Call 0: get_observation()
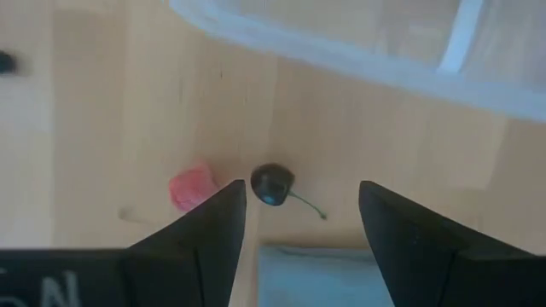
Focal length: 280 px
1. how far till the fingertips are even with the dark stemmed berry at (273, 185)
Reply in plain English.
Measured along the approach axis, the fingertips are short of the dark stemmed berry at (273, 185) by 45 millimeters.
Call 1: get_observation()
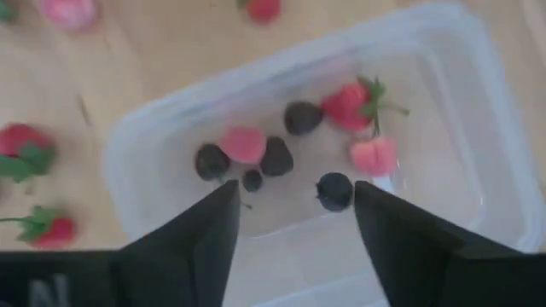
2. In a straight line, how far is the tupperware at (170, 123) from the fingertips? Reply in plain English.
The gap between the jaw tips and the tupperware at (170, 123) is about 132 millimeters.
